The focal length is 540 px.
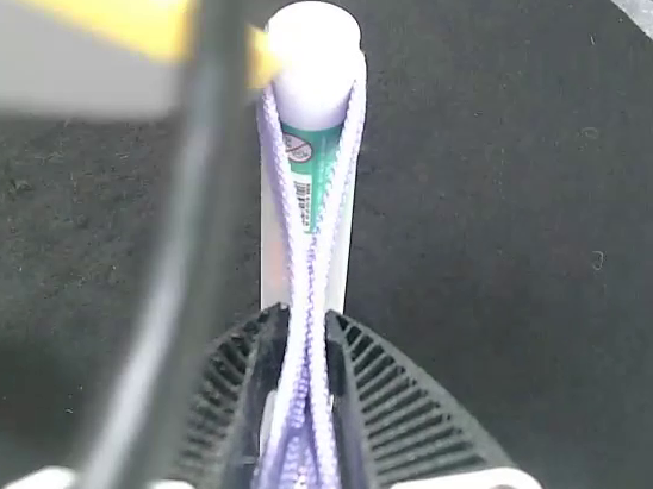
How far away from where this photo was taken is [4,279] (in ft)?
1.02

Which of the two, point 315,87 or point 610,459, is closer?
point 315,87

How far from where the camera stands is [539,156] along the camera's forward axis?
366 mm

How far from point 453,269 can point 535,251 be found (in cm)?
5.8

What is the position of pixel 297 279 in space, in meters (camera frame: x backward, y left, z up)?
(-0.122, 0.007, -0.008)

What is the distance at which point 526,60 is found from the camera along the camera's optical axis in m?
0.38

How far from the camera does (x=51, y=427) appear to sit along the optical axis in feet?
0.97

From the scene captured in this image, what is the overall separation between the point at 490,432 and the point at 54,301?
0.873 ft

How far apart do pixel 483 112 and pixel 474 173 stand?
0.05m

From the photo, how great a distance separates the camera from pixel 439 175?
0.35 meters

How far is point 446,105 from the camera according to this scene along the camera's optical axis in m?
0.37

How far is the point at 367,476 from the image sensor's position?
8.1 centimetres

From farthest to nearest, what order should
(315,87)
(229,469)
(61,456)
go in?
1. (61,456)
2. (315,87)
3. (229,469)

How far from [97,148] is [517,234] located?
274mm

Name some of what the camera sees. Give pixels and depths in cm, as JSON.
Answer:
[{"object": "white-capped stick", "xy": [312, 36], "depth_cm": 11.8}]

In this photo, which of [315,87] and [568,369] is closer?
[315,87]

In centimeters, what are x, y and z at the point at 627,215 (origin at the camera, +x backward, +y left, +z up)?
(-36.4, -20.5, 2.0)

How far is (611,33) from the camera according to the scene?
1.296 feet
